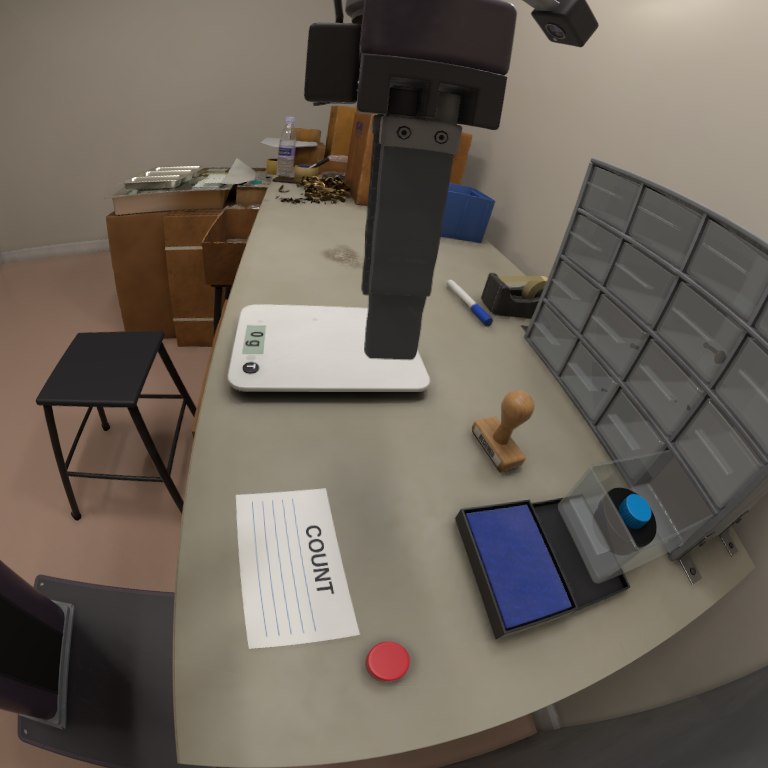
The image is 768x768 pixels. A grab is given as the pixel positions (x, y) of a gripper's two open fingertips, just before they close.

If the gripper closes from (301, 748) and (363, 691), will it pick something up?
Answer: No

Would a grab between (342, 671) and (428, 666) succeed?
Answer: Yes

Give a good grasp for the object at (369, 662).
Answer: [[361, 637], [411, 689]]

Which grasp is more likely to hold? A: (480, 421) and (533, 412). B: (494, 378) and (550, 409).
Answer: A

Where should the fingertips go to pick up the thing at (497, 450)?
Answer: [[485, 395], [538, 444]]

